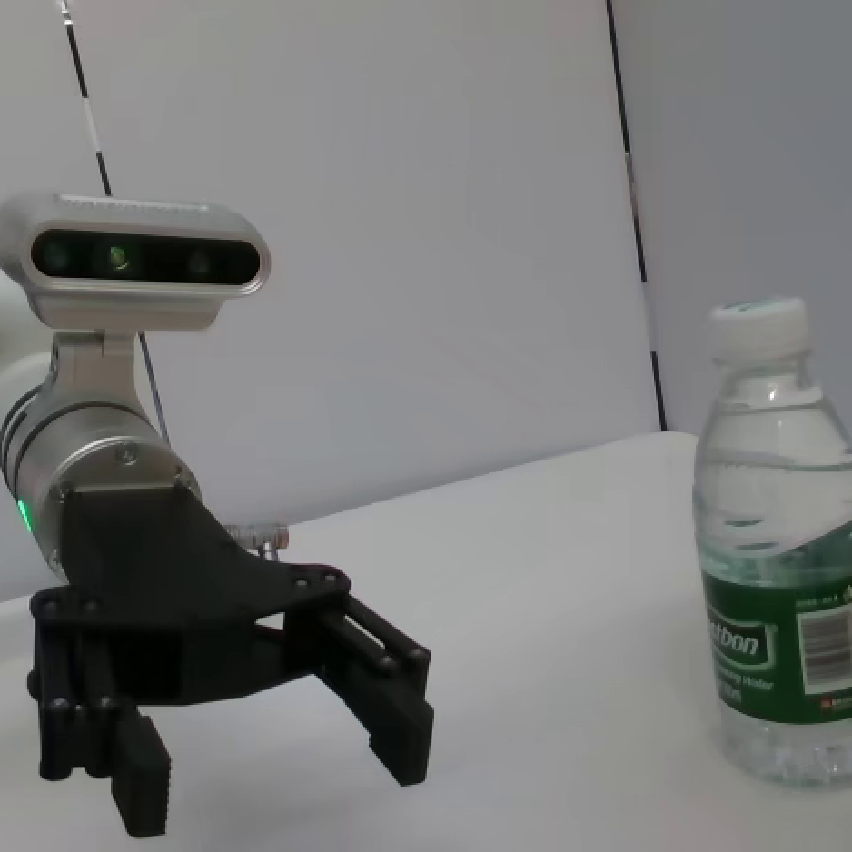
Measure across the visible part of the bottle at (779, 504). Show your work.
Physical size: about 18.0 cm
Edges: (758, 302), (810, 786)
Apparent size = sqrt((810 - 758)^2 + (786 - 302)^2) = 487 px
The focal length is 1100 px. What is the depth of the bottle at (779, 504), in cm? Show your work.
Depth = focal length * physical size / apparent size = 1100 * 18.0 / 487 = 40.7 cm
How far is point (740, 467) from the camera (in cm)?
39.4
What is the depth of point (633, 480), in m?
0.816
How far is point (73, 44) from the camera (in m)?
0.789
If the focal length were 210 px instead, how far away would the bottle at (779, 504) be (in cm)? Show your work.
Depth = focal length * physical size / apparent size = 210 * 18.0 / 487 = 7.8 cm
